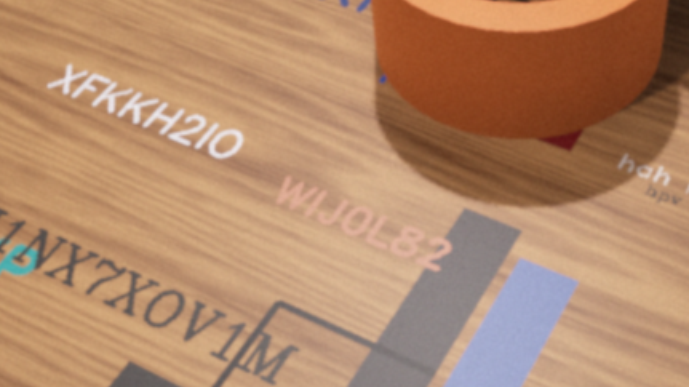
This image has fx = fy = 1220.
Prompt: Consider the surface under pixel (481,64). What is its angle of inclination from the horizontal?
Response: approximately 90 deg

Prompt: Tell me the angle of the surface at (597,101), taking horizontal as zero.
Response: approximately 90 deg

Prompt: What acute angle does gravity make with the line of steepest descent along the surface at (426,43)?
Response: approximately 0 deg

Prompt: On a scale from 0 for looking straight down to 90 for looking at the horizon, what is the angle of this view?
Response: approximately 40 deg

